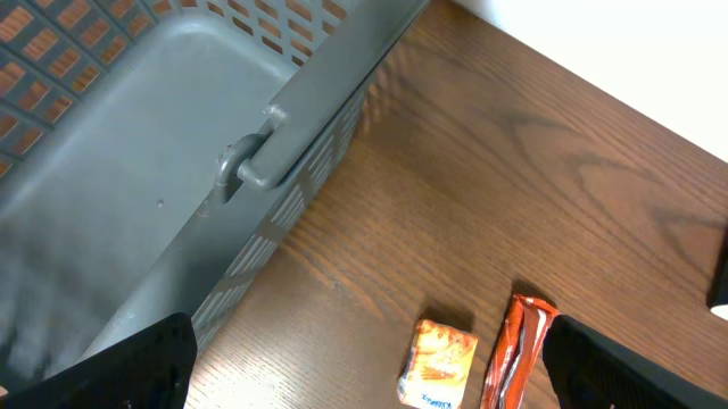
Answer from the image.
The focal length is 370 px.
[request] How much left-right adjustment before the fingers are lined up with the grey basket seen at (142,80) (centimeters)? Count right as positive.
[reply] -23.7
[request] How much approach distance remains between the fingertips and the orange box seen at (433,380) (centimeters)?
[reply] 15.1
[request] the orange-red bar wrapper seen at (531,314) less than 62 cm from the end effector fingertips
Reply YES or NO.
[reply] YES
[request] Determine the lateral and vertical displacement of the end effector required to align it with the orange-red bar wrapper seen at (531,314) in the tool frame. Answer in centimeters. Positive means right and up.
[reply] 15.6, -17.5
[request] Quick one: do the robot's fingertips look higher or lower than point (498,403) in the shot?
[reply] higher
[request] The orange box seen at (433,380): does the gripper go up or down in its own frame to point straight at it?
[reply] down
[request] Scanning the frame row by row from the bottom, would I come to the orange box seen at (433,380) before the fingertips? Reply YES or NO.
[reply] YES
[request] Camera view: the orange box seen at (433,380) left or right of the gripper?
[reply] right
